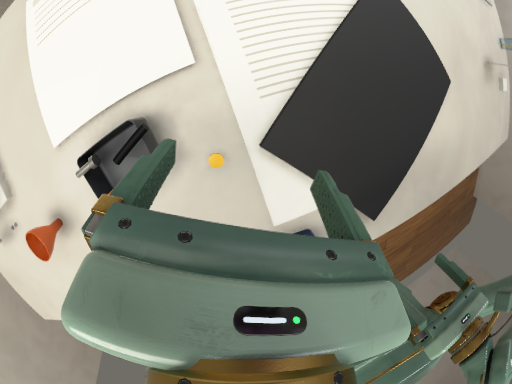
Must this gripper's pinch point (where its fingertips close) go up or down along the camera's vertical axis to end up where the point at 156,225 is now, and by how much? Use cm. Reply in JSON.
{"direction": "down", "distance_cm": 3.1}

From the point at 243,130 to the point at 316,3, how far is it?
0.904 ft

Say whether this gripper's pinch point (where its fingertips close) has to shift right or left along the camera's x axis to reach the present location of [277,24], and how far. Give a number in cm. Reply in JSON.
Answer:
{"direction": "right", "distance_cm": 4.1}

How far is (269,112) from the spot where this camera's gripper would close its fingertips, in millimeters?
194

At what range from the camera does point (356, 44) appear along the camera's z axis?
262 mm

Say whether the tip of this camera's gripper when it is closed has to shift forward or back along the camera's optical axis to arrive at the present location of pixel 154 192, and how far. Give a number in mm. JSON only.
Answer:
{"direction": "back", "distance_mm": 42}

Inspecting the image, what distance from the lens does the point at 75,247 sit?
34.7cm

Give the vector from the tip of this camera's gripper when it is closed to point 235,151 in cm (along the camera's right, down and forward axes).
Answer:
(-2.8, -4.7, 18.0)

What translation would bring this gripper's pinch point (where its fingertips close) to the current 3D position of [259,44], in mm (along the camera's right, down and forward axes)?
(12, -211, 107)

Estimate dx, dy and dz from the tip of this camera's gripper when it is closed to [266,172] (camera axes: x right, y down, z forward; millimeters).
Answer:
(25, -14, 203)

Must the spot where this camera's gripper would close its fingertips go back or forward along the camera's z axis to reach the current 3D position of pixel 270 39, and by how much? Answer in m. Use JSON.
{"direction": "forward", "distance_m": 0.105}

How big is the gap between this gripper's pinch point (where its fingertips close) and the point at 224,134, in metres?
0.18

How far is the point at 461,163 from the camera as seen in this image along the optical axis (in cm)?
47.0

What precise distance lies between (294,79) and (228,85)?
108 mm

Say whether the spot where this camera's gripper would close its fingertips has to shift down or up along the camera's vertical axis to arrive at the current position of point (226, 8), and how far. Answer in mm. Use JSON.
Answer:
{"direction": "up", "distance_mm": 268}

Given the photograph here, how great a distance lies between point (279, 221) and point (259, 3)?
40.7 centimetres

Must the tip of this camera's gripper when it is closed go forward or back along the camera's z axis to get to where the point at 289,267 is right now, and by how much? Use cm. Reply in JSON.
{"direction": "back", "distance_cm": 9.3}

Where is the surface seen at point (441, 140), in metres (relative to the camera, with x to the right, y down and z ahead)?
(0.551, -0.153, 0.405)

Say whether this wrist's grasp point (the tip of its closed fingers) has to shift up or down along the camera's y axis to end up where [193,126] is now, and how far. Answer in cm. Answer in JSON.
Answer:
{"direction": "up", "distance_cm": 8.4}

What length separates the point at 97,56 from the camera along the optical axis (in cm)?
20.4
